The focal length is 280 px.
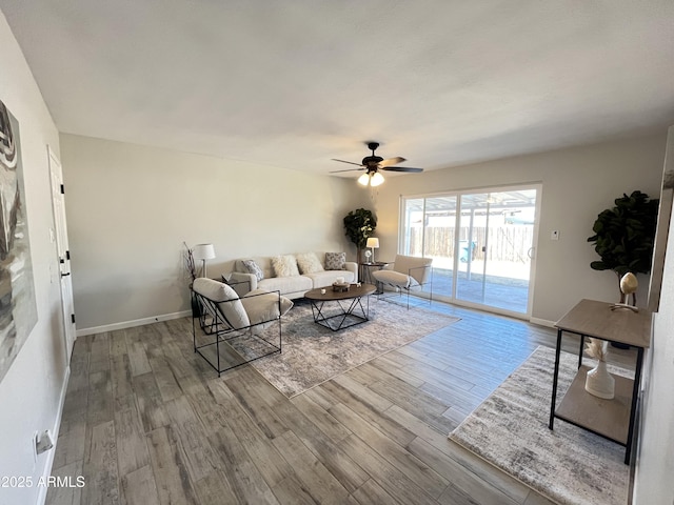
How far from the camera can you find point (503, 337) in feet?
12.0

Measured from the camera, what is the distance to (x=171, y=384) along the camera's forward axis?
2.56 metres

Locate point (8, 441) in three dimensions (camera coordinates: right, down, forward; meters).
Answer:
(-1.34, 0.77, 1.13)

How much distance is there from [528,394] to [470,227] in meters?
3.19

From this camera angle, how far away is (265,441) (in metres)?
1.90

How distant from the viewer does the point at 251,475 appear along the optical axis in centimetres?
165

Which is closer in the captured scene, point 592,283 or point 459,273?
point 592,283

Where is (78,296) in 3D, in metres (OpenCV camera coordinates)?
(-3.32, 0.56, 3.56)

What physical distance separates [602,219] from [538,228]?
0.83 m

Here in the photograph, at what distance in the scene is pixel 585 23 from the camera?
1.48 metres

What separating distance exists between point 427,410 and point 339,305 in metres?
2.88

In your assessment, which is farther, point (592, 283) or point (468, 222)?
point (468, 222)

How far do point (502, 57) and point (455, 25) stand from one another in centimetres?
49

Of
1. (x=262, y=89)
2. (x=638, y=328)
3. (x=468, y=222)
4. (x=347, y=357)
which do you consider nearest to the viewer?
(x=638, y=328)

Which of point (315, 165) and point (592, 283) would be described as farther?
point (315, 165)

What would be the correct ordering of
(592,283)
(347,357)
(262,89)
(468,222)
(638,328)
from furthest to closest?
(468,222) > (592,283) > (347,357) > (262,89) > (638,328)

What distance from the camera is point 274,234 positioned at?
17.8ft

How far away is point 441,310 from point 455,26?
414 cm

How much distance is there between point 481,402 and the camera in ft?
7.55

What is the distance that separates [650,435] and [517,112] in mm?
2557

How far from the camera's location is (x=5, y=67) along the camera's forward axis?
141 cm

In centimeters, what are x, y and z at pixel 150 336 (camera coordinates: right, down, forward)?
(-245, 110, 363)

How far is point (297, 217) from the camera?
18.9 ft
